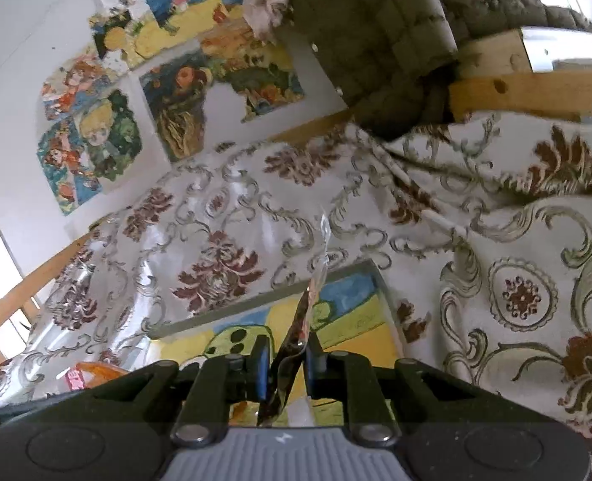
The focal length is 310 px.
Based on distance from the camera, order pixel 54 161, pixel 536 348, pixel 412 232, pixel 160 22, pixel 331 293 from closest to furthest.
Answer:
1. pixel 536 348
2. pixel 331 293
3. pixel 412 232
4. pixel 160 22
5. pixel 54 161

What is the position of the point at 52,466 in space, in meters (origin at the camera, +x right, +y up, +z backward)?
(-0.043, -0.039, -0.031)

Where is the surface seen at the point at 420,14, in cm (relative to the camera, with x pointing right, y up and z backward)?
(23.1, 42.2, -43.1)

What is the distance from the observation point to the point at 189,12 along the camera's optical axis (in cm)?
87.3

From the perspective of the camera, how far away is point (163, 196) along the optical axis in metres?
0.71

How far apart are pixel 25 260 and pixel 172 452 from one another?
1713 mm

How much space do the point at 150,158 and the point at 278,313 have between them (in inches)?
36.75

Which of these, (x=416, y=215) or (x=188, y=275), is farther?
(x=188, y=275)

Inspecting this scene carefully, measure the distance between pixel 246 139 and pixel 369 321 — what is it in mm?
904

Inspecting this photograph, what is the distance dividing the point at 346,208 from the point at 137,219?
49.7cm

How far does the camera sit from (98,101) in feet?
3.11

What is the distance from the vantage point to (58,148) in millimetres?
986

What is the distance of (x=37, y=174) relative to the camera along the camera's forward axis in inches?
39.59

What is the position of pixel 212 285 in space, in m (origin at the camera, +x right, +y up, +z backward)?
(-0.146, -0.077, -0.527)

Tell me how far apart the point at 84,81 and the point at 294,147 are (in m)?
0.95

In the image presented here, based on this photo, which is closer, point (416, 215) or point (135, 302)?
point (416, 215)

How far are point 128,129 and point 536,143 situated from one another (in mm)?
1202

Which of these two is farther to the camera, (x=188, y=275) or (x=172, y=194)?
(x=172, y=194)

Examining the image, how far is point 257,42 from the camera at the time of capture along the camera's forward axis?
94.3 centimetres

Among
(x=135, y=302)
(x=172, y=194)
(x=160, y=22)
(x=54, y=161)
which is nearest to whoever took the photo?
(x=135, y=302)

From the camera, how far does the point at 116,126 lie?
99.2 cm

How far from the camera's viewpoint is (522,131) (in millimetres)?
298

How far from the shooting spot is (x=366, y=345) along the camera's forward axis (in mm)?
284
